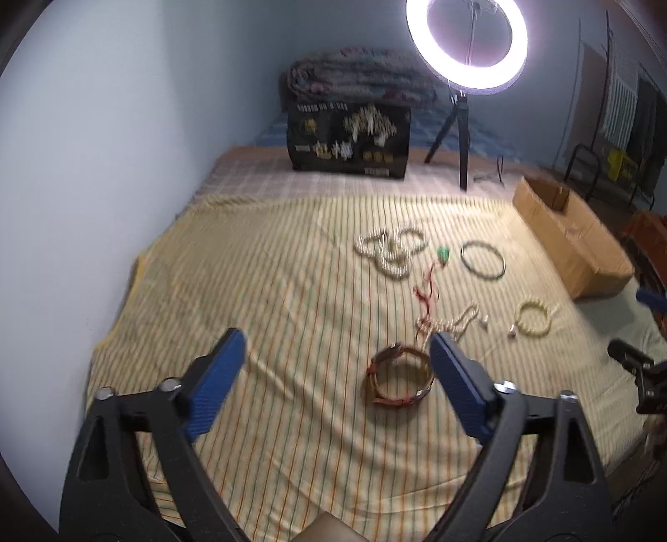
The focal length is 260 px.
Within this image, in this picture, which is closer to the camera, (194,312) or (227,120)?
(194,312)

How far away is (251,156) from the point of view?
1.853 feet

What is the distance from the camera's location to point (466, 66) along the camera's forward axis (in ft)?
1.071

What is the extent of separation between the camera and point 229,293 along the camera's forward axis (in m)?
0.280

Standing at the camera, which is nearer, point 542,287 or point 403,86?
point 542,287

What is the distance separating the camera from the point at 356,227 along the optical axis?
0.363m

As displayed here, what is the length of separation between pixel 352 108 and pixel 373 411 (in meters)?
0.474

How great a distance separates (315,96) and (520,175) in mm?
918

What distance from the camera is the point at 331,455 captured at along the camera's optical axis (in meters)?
0.166

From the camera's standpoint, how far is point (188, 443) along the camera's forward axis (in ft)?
0.150

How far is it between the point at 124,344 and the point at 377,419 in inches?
11.57

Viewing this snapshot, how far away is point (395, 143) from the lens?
434 millimetres

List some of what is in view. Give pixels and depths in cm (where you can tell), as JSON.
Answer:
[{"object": "clothes rack", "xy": [625, 116]}, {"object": "striped yellow bedsheet", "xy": [271, 292], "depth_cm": 28.1}, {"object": "coiled pearl strand", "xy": [389, 250]}, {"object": "black bangle", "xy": [483, 260]}, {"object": "beaded necklace", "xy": [447, 325]}, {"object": "folded quilt", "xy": [359, 81], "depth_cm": 96.2}]

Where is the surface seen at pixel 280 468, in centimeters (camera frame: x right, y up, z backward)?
(-4.3, -16.6, -15.5)

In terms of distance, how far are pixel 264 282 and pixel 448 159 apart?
549mm

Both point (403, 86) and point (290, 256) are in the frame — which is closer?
point (290, 256)

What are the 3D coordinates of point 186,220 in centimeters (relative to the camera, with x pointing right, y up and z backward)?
(-24.5, 7.1, -37.1)

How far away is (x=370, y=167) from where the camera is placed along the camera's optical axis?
0.469 meters
